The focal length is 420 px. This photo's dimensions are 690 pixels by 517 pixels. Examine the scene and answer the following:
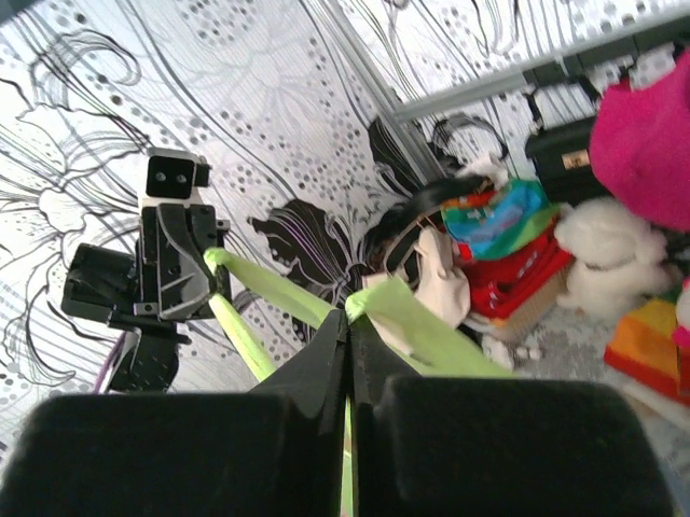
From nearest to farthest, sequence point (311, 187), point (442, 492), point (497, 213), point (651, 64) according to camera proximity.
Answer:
point (442, 492)
point (651, 64)
point (497, 213)
point (311, 187)

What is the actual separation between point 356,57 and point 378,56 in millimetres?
56

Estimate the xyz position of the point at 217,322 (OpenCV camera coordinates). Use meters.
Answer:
(-0.266, 0.119, 0.859)

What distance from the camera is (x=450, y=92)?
31.94 inches

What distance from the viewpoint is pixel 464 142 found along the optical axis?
901 mm

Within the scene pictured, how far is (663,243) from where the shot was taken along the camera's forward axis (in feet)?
2.027

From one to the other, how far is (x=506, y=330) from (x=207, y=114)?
68.4 cm

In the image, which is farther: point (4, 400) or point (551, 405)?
point (4, 400)

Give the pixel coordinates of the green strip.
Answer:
[421,329]

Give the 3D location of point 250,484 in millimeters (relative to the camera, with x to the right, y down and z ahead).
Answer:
(-7, 16, 31)

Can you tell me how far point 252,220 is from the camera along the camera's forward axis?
867mm

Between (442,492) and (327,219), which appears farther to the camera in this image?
(327,219)

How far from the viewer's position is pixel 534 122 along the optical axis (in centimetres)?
67.7

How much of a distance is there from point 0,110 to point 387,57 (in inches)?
27.12

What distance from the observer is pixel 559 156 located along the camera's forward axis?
0.654m

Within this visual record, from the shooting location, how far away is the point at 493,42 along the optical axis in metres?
0.674

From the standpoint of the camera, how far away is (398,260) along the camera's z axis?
900 millimetres

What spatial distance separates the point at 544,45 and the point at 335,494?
723 mm
